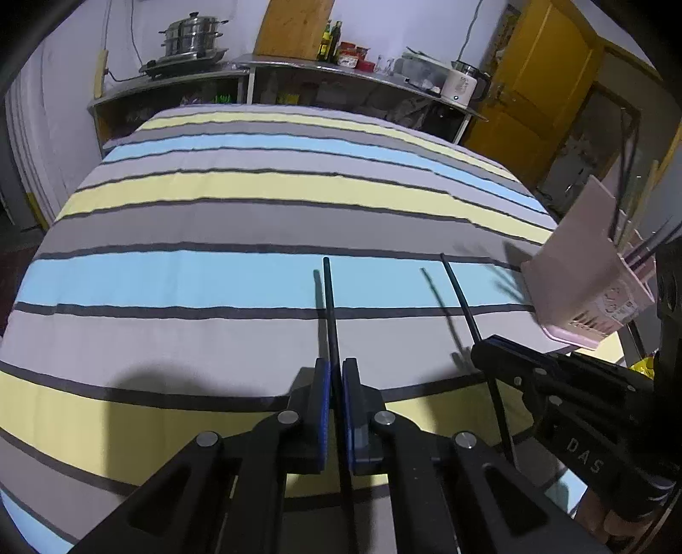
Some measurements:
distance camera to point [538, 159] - 1.250 m
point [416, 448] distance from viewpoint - 0.063 m
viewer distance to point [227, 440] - 0.069 m
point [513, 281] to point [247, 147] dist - 0.318 m
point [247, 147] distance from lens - 0.248 m
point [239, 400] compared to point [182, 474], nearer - Point [182, 474]
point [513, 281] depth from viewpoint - 0.219 m
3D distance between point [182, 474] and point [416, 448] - 0.067 m
